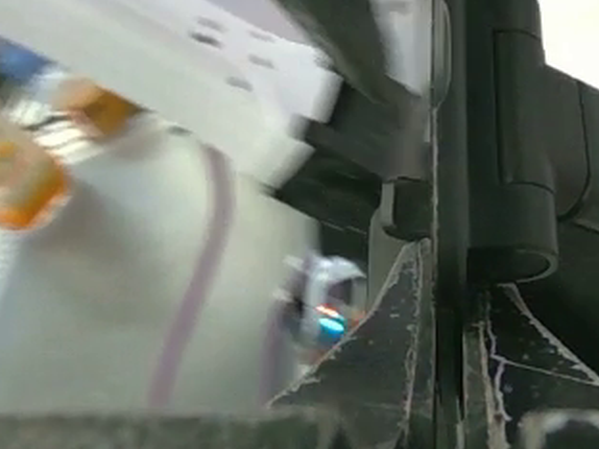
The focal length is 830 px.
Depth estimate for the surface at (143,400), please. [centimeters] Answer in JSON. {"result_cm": 60.7}
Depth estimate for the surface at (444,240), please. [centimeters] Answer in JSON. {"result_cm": 10.4}
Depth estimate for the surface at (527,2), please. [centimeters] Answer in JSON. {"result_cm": 12.2}
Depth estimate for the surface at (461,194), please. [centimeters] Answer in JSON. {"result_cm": 10.5}
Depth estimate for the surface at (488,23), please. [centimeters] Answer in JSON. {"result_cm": 11.8}
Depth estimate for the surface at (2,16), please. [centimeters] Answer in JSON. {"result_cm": 40.5}
